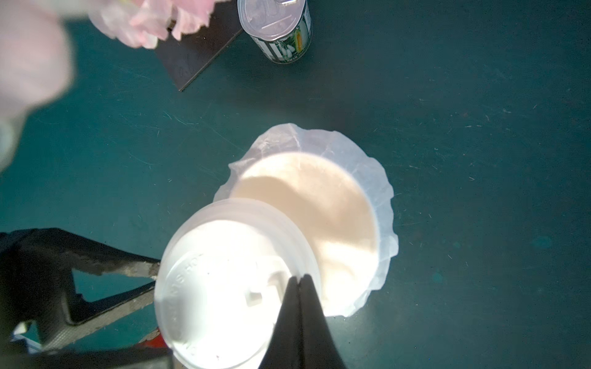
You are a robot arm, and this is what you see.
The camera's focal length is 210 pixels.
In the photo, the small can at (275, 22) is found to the left of the gripper.
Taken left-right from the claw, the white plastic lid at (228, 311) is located 1.1 inches to the left.
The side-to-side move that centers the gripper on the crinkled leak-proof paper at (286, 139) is 0.2 inches to the left.
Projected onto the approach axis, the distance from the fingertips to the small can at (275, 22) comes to 8.2 inches.
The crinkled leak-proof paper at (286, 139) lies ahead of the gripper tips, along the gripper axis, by 1.9 inches.
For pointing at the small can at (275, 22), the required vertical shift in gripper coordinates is up.
